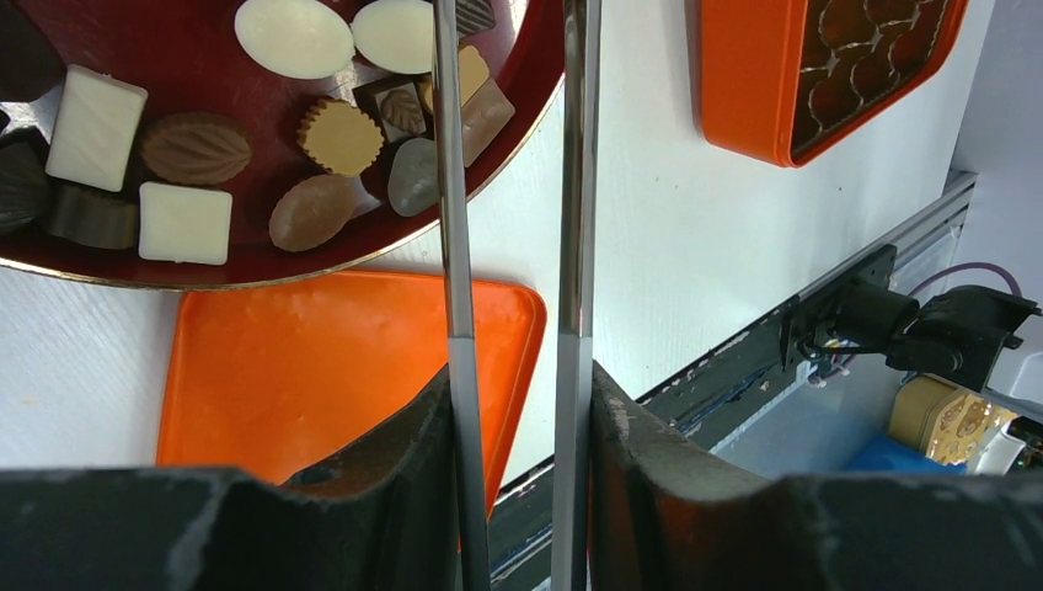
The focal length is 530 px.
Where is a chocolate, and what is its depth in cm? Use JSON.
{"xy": [197, 153], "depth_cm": 18.2}
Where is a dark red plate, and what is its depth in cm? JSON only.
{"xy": [161, 43], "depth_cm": 17.7}
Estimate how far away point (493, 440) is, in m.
0.34
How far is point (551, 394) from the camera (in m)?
0.36
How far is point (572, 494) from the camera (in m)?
0.11
